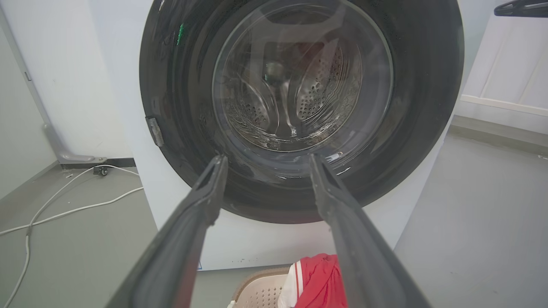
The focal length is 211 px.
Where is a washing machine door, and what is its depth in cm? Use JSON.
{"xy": [179, 106], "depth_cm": 32.2}
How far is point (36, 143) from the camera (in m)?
0.860
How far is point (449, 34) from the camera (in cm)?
28.5
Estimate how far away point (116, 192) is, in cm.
89.4
